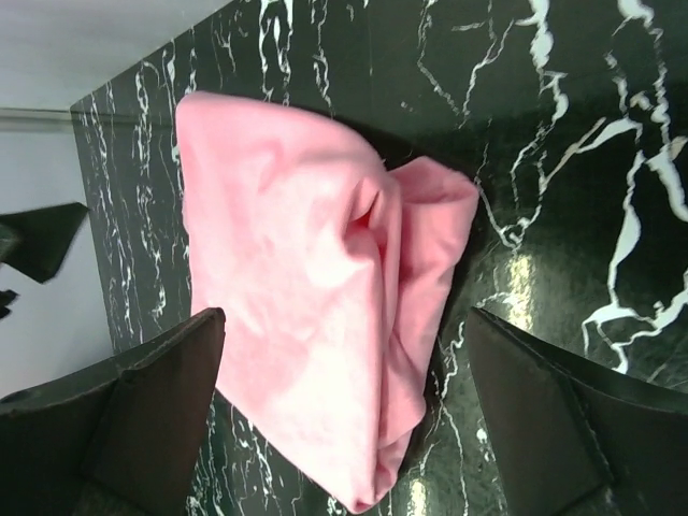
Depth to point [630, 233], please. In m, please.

0.166 metres

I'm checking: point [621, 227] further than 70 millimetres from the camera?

yes

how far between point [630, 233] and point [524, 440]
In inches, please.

4.3 inches

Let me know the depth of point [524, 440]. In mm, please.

99 millimetres

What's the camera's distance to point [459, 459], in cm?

24.3 centimetres

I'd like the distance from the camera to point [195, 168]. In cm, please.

33.0 centimetres

